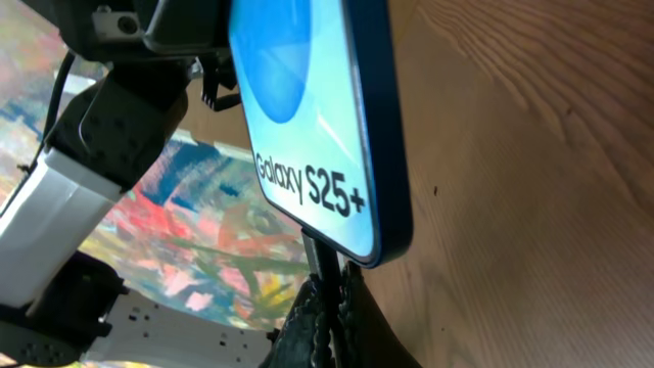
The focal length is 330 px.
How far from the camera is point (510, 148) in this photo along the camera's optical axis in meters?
0.34

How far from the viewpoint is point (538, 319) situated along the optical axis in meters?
0.26

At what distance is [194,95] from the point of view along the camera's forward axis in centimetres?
80.4

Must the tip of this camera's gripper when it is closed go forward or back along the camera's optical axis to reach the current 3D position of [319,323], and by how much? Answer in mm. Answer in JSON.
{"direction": "back", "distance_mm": 24}

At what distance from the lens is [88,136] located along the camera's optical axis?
194mm

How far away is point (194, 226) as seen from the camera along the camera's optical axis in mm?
1081

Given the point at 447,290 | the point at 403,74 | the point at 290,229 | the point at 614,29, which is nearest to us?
the point at 614,29

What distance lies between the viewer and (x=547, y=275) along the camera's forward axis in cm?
26.5

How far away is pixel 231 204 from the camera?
3.378 ft

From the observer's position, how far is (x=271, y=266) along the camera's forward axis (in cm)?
122.1

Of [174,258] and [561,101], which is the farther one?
[174,258]

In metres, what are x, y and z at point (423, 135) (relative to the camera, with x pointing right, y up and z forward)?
(0.154, 0.072, 0.511)

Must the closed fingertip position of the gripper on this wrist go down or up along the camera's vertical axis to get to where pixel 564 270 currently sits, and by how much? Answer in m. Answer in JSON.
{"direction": "down", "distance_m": 0.033}

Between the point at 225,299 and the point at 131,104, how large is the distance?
50.46 inches

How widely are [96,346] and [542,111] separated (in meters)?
0.48

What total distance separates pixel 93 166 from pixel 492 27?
45.3 centimetres

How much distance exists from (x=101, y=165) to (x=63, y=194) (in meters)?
0.04

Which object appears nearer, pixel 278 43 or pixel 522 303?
pixel 278 43

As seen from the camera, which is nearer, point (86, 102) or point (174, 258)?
point (86, 102)

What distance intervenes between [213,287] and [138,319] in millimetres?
1002

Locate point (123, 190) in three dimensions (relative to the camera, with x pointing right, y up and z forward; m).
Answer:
(-0.135, -0.006, 0.221)

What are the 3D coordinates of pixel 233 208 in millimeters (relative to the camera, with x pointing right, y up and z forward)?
(-283, -80, 1039)

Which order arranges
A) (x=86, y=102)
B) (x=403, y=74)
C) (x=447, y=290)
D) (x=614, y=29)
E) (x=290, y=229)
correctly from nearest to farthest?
(x=86, y=102), (x=614, y=29), (x=447, y=290), (x=403, y=74), (x=290, y=229)

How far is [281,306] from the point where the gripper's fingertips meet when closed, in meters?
1.39

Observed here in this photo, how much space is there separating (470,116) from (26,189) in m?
0.43

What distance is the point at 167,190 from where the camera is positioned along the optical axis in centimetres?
98.3

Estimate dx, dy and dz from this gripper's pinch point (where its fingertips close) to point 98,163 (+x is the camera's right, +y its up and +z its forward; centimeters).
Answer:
(-14.0, 4.7, 11.0)
